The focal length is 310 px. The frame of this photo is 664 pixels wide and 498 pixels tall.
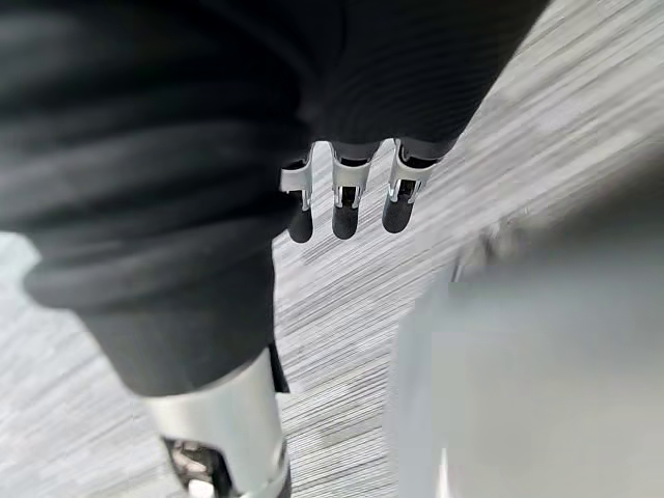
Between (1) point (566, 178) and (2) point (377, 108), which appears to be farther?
(1) point (566, 178)

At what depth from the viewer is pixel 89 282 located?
1.74 inches

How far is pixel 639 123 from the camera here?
46.4cm

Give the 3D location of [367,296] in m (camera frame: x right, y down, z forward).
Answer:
(0.087, 0.068, 0.627)

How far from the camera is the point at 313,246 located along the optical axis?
716 mm

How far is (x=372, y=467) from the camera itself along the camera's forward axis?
55.5cm

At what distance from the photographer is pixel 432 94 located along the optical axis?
77 millimetres

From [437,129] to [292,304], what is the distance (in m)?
0.643

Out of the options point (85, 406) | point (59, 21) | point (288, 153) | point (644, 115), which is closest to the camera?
point (59, 21)

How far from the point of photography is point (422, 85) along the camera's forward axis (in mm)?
74

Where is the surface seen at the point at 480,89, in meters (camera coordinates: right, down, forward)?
(0.040, -0.044, 0.080)

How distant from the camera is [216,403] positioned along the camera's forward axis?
0.058 m

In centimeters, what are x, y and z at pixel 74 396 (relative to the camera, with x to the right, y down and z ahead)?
(-85.6, 46.0, 106.0)

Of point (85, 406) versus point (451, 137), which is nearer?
point (451, 137)

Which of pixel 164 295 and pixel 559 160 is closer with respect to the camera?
pixel 164 295

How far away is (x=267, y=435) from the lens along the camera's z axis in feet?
0.222

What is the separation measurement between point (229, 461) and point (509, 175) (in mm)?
616

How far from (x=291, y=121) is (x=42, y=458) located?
62.91 inches

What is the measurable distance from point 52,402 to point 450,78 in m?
1.574

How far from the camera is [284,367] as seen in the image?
2.246 feet

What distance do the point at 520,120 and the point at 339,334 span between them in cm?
51.3

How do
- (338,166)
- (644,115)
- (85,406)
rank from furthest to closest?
(85,406) > (644,115) > (338,166)

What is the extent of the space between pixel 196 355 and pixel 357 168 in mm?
108
